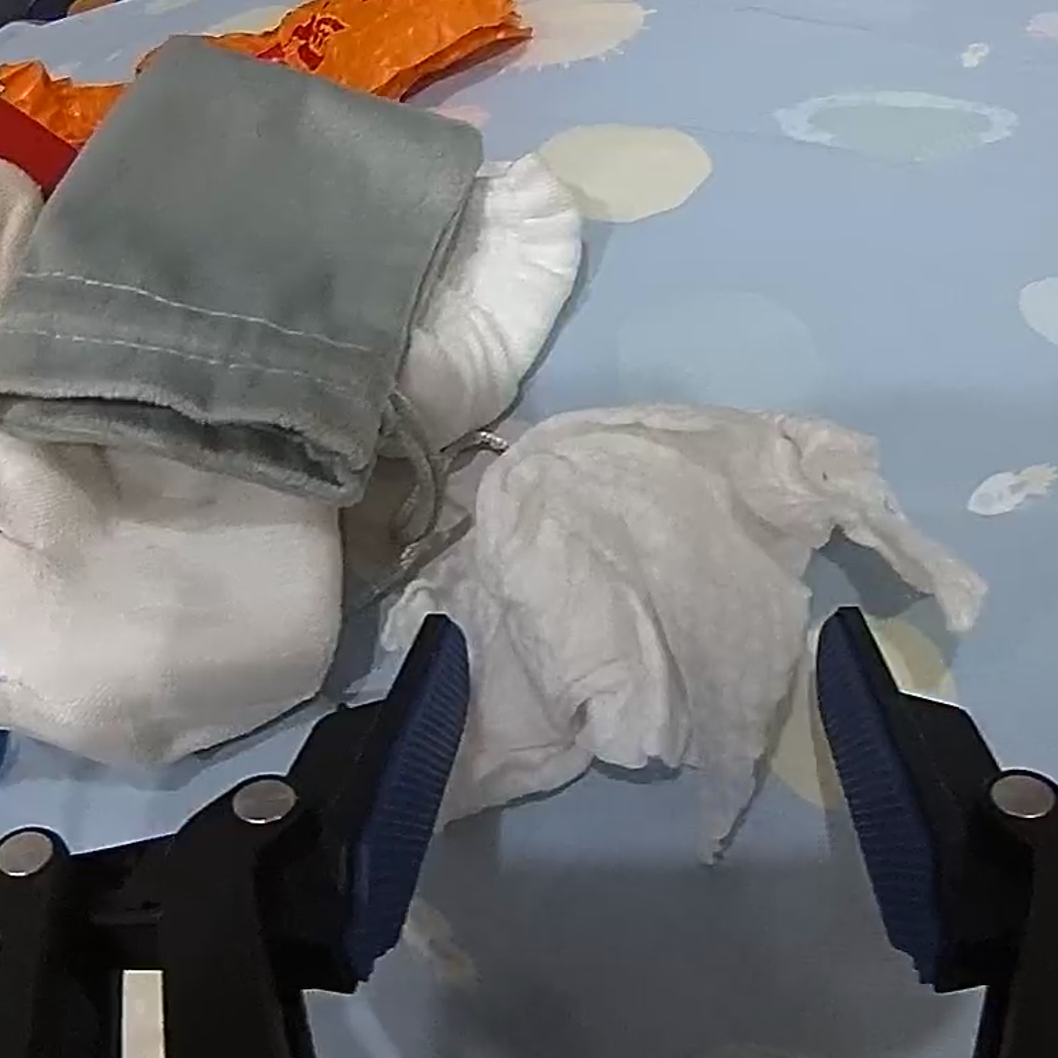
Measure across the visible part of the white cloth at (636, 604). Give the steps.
True size ≈ 6.0 cm
Opposite edges: (504, 456), (765, 748)
Apparent size = √((765 − 504)² + (748 − 456)²) = 392 px
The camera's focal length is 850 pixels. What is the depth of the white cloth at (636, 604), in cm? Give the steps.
Depth = focal length × true size / apparent size = 850 × 6.0 / 392 = 13.0 cm
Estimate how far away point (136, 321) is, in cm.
11.2
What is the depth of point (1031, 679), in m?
0.13
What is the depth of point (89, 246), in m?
0.12
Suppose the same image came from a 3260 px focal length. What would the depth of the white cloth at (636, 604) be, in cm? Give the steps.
Depth = focal length × true size / apparent size = 3260 × 6.0 / 392 = 49.9 cm
